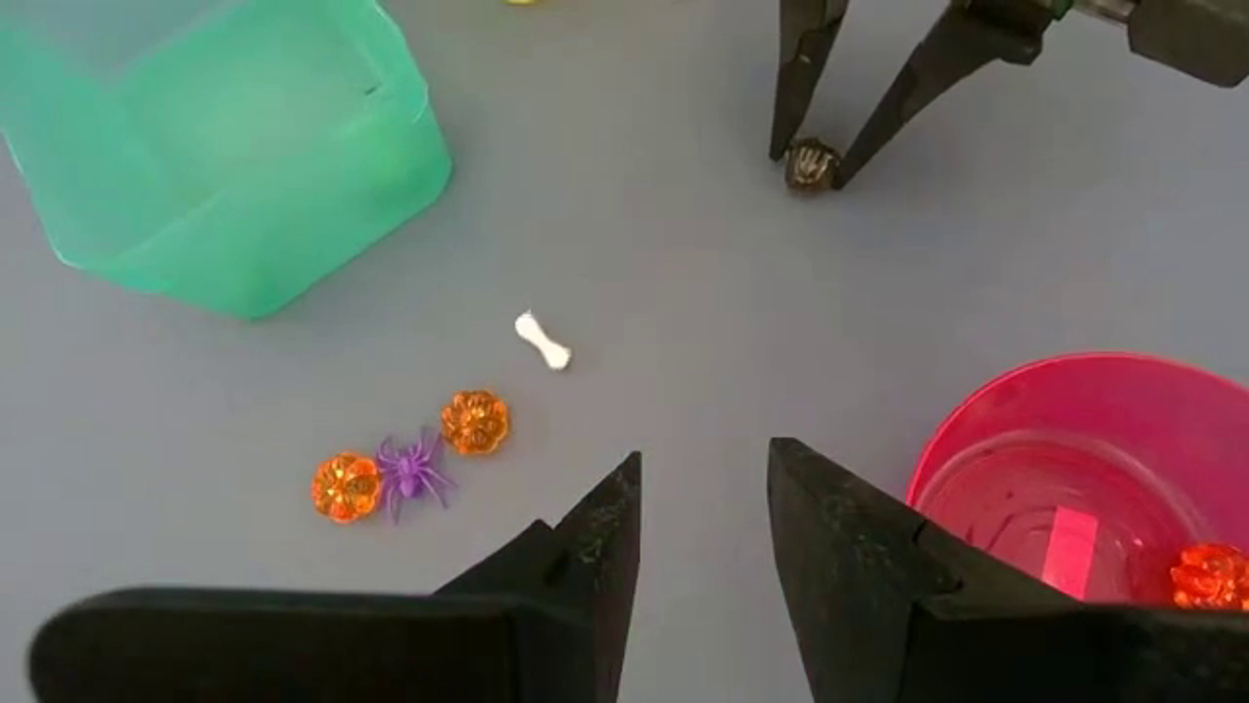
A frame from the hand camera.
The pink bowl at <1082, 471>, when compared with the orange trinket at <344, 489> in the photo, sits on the right.
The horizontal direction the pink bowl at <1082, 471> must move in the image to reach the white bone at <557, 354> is left.
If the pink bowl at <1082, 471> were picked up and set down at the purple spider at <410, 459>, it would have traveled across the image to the left.
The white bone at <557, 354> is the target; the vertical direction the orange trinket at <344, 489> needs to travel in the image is up.
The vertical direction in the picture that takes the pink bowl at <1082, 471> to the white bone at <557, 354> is up.
